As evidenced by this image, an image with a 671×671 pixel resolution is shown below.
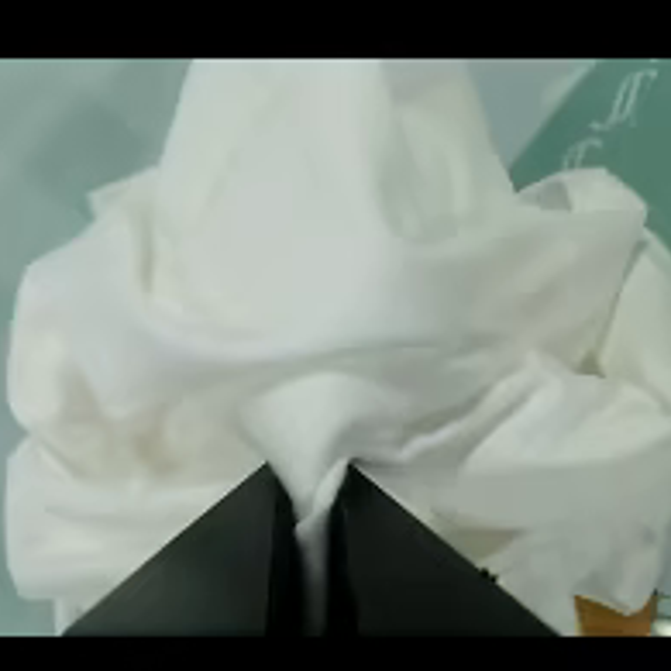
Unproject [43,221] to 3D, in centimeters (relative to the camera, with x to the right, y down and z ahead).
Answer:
(-10.6, -4.1, 30.0)

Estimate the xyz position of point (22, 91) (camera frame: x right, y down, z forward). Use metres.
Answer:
(-0.115, -0.090, 0.304)

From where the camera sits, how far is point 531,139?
0.988ft

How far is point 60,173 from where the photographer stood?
0.989ft

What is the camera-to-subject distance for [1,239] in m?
0.30

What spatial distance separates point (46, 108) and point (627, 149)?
21.1 cm

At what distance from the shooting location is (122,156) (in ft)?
0.99

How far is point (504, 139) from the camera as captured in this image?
301 mm

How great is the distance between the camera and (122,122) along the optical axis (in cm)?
30.2

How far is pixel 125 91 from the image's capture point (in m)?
0.30

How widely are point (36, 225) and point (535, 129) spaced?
18.4 centimetres

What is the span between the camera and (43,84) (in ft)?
1.00

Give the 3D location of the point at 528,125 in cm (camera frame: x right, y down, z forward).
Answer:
(7.0, -7.6, 30.2)

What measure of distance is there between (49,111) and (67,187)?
2.9 cm

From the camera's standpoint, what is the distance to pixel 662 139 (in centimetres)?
29.9
